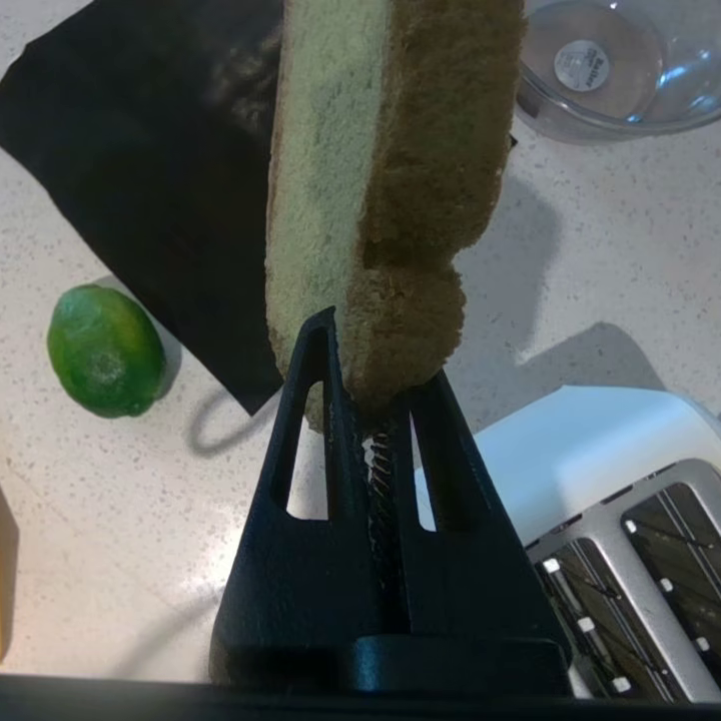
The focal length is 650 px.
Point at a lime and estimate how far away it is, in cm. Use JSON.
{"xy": [107, 347], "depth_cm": 36.2}
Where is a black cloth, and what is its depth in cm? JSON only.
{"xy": [155, 149], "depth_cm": 40.5}
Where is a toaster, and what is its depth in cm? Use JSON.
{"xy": [654, 542], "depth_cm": 24.5}
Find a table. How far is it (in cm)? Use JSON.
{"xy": [606, 299], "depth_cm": 41.2}
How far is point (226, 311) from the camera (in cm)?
40.9
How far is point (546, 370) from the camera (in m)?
0.41
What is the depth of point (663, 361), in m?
0.41
